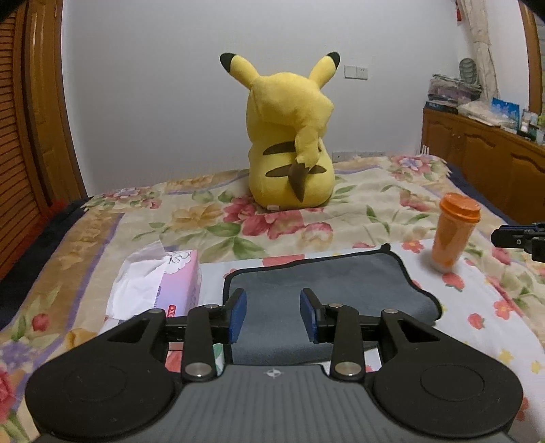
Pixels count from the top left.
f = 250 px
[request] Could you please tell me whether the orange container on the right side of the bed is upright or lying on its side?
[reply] Upright, leaning slightly
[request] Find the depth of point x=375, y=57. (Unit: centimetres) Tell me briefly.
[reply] Depth: 130.8 cm.
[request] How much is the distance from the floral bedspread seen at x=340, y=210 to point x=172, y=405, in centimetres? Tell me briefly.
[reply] Approximately 63.9 cm.
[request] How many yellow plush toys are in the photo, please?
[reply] There is one yellow plush toy.
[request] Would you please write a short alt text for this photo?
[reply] A bed with a floral cover holds a yellow plush toy, a dark cloth, a tissue box and an orange container, with a black gripper in the foreground.
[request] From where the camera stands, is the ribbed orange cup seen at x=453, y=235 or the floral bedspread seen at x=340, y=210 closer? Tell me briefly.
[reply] the ribbed orange cup
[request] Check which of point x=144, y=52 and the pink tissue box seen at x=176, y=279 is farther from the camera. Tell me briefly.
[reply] point x=144, y=52
